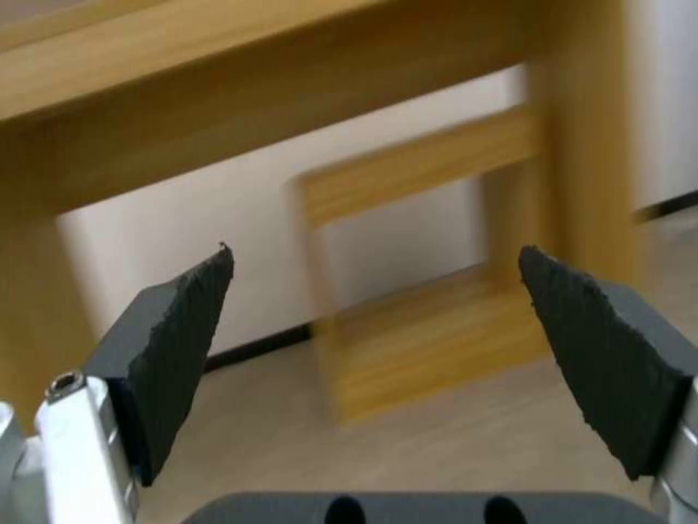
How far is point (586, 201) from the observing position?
75.4 centimetres

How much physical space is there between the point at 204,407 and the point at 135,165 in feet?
1.864

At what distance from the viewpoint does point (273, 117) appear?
36.38 inches

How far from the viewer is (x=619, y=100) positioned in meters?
0.629

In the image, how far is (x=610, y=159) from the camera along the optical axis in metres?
0.673

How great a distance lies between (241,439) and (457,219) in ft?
2.978

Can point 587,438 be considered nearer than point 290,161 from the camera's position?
Yes

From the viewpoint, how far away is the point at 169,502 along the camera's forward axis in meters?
0.801

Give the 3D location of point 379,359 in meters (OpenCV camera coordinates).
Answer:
(0.075, 0.184, 0.872)

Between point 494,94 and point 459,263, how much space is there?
1.518ft

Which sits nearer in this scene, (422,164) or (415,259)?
(422,164)

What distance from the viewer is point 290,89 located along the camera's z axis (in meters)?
0.909

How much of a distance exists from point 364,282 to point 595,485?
0.839 metres

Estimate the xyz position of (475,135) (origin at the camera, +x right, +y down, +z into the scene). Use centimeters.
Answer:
(26.7, -19.8, 74.4)

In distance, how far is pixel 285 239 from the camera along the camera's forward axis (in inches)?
49.57

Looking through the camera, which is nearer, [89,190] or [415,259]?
[89,190]

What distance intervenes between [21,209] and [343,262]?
34.62 inches

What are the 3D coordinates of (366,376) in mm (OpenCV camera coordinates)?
(43, 208, 844)

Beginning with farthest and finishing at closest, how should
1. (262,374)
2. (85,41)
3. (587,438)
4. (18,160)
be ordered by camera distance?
(262,374), (18,160), (587,438), (85,41)

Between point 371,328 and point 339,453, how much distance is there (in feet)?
0.999

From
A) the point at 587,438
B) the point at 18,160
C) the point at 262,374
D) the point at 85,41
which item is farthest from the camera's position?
the point at 262,374

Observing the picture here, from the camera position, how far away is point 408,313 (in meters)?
1.037

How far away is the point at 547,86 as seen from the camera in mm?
795
